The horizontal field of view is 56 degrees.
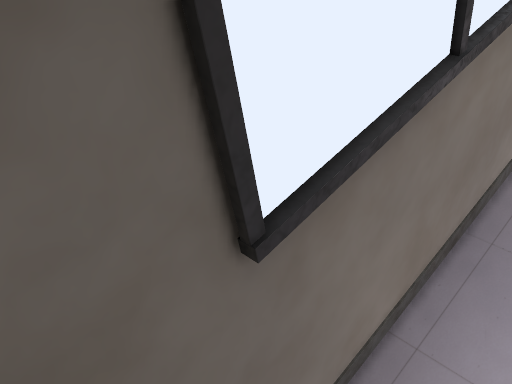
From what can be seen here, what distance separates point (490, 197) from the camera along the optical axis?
7.036 ft

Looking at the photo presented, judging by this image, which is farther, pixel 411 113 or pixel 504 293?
pixel 504 293

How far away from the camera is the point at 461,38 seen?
3.754 feet

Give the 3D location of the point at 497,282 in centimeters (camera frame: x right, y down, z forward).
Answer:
(92.5, 34.6, 184.0)

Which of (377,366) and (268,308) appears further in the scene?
(377,366)

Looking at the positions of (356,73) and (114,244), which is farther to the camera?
(356,73)

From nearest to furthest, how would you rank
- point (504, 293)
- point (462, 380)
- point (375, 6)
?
point (375, 6)
point (462, 380)
point (504, 293)

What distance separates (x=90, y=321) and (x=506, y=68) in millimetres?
1550

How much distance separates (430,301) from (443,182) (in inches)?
19.91

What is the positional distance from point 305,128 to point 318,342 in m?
0.706

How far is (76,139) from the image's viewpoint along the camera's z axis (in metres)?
0.537

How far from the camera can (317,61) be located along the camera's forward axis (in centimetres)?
80.0

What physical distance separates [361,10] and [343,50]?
0.074m

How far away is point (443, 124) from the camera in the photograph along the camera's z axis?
137.7 centimetres

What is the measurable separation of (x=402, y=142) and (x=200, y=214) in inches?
26.44

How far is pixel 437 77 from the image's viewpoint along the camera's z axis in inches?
44.12

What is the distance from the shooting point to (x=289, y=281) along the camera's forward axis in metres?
1.050

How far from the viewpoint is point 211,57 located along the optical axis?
1.935 feet

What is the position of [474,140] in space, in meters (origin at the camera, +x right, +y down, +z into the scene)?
(0.756, -0.178, 1.662)

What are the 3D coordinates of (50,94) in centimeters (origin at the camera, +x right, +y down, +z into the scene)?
(-21.2, -10.1, 49.5)

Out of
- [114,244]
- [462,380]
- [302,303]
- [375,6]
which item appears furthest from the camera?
[462,380]

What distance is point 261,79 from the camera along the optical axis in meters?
0.714

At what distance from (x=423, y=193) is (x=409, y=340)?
57.8cm
